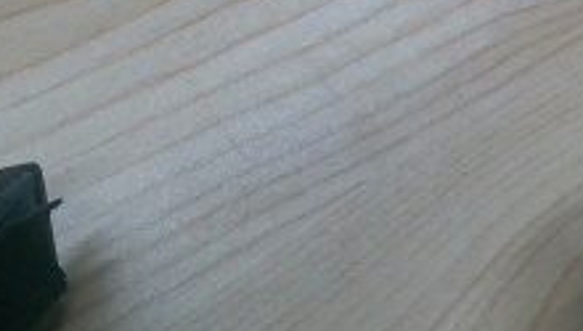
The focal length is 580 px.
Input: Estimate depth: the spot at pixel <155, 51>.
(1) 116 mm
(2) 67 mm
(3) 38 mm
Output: 1
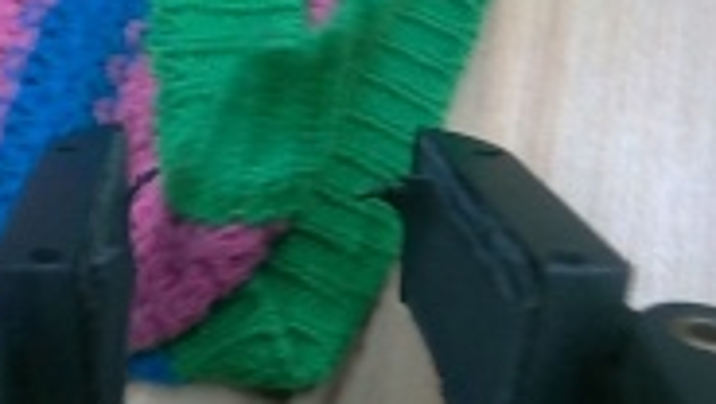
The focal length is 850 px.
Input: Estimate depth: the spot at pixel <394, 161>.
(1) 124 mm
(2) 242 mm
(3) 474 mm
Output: 1
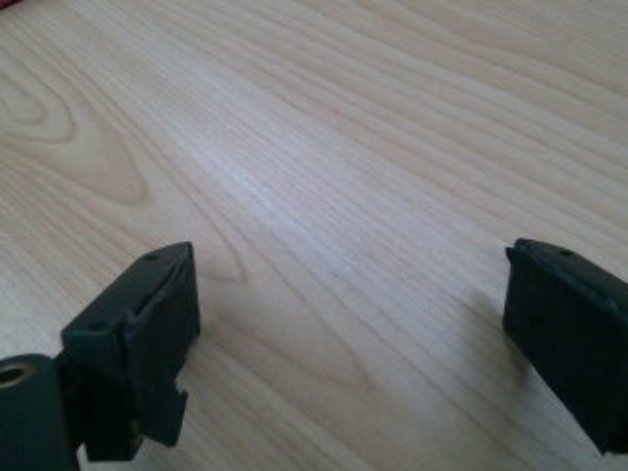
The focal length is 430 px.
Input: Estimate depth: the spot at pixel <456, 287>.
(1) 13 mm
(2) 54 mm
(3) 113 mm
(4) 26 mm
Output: 3
